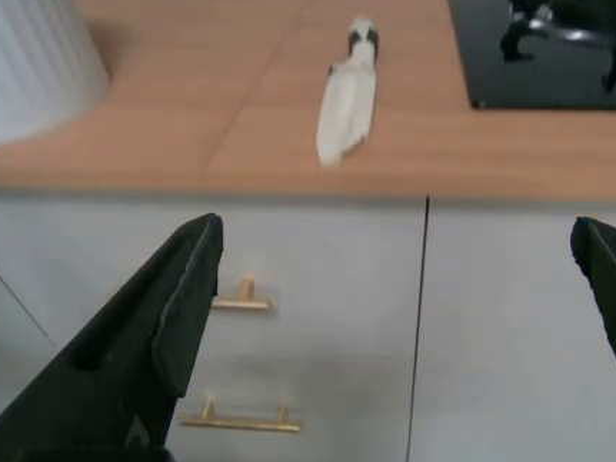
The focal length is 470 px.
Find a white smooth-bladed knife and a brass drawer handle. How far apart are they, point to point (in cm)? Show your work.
White smooth-bladed knife: at (348, 105), depth ≈ 36.7 cm
Brass drawer handle: at (246, 301), depth ≈ 41.2 cm
Difference across the image ≈ 18.4 cm
Depth difference = 41.2 - 36.7 = 4.5 cm
Straight-line distance = √(difference across the image² + depth difference²) = √(18.4² + 4.5²) = 18.9 cm
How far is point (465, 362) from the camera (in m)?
0.523
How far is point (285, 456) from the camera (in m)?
0.703
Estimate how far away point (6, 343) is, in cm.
53.8
